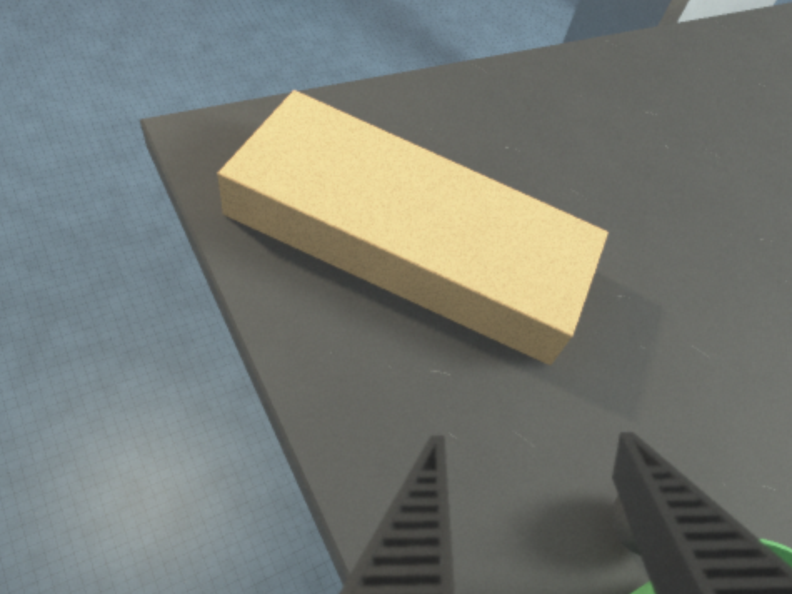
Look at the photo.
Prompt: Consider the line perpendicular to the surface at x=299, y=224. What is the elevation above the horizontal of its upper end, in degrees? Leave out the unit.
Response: 0

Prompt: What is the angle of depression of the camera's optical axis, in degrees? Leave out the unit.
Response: 54

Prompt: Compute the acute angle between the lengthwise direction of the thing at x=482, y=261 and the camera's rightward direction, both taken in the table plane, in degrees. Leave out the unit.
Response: 25

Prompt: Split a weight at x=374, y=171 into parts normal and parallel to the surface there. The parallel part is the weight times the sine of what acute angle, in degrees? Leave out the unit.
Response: 0

